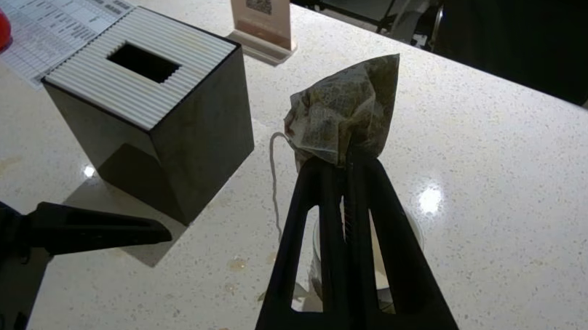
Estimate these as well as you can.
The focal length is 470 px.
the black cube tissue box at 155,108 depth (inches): 15.7
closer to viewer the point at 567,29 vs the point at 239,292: point at 239,292
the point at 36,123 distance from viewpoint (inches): 24.0
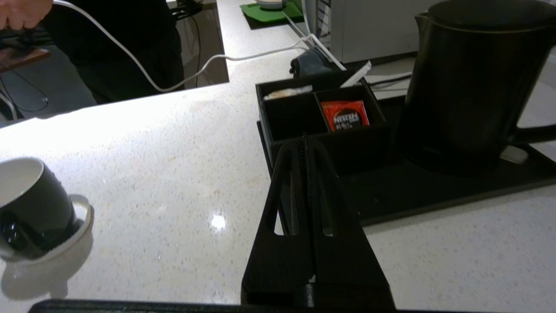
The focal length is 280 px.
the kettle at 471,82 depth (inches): 11.4
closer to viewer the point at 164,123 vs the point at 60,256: point at 60,256
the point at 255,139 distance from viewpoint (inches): 17.9
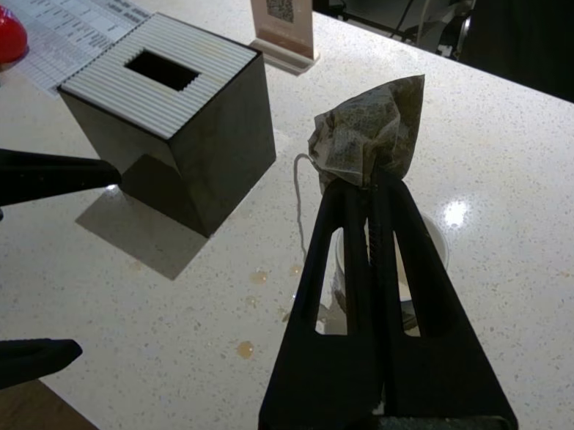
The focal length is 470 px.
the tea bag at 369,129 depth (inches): 5.5
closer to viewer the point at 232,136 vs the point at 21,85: point at 232,136
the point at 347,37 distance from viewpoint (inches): 26.4
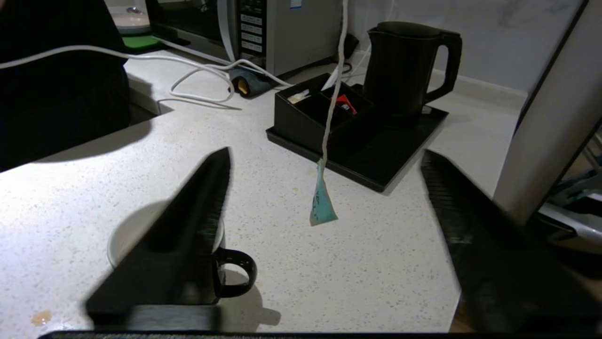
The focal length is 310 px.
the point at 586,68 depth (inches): 26.6
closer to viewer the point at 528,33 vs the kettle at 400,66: kettle at 400,66
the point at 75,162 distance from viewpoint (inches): 18.4
